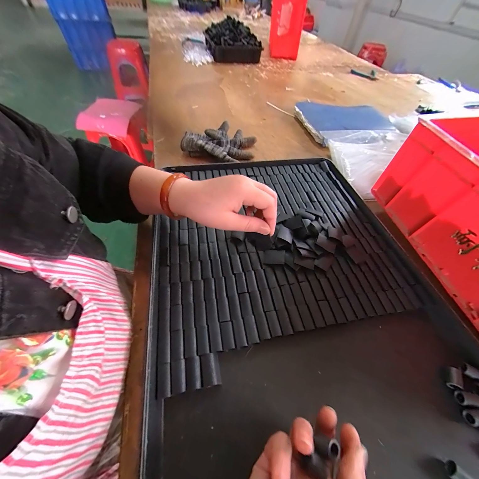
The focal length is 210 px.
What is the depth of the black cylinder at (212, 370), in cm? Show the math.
Edge pixels: (207, 354), (212, 386)
True span ≈ 3.8 cm
Apparent span = √((212 − 207)² + (386 − 354)²) = 32 px
Distance = focal length × true span / apparent span = 210 × 3.8 / 32 = 24.9 cm
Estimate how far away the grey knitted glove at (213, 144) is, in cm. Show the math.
Edge pixels: (180, 144), (253, 156)
True span ≈ 18.5 cm
Apparent span = √((253 − 180)² + (156 − 144)²) = 74 px
Distance = focal length × true span / apparent span = 210 × 18.5 / 74 = 52.5 cm
